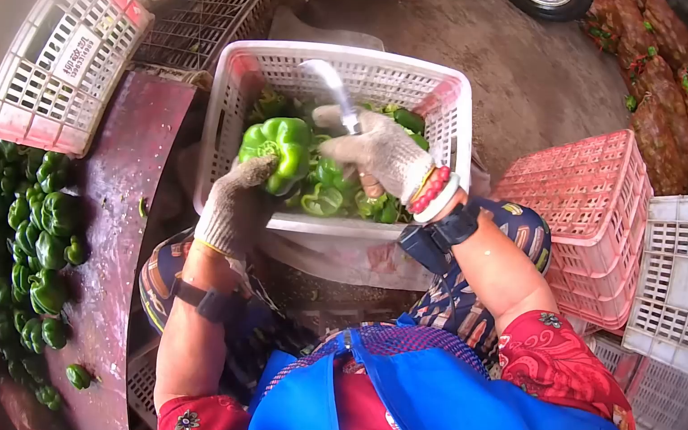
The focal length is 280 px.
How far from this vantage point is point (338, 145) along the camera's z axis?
11.55 inches

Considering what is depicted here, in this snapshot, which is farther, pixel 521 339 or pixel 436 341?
pixel 436 341

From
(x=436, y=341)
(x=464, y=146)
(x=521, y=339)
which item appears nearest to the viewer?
(x=521, y=339)

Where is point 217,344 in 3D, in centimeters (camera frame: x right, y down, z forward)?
(-14.8, 15.5, 27.9)

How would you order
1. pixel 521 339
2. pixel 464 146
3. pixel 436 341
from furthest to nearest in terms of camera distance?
pixel 464 146 → pixel 436 341 → pixel 521 339

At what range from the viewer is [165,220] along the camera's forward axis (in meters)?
0.664

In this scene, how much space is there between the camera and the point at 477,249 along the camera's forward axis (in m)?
0.285

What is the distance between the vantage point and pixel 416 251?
308 millimetres

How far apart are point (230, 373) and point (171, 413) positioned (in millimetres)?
117

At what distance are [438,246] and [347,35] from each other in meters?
0.713

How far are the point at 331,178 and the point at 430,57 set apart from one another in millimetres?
564

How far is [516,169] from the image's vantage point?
2.450 ft

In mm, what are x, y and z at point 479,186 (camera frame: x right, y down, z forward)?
(427, -89, 796)

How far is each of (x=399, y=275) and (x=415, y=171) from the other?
1.850 feet

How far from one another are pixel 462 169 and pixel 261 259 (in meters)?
0.568

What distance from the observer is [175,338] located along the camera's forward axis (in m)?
0.241

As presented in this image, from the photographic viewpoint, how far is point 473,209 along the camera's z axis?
286mm

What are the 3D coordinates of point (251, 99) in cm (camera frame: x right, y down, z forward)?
(-23.1, -29.1, 62.5)

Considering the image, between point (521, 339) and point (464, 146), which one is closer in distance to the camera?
point (521, 339)

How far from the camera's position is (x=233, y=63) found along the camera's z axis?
0.476 m

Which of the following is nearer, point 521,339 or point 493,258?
point 521,339

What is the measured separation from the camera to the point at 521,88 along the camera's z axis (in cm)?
80.2

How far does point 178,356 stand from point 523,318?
371 mm
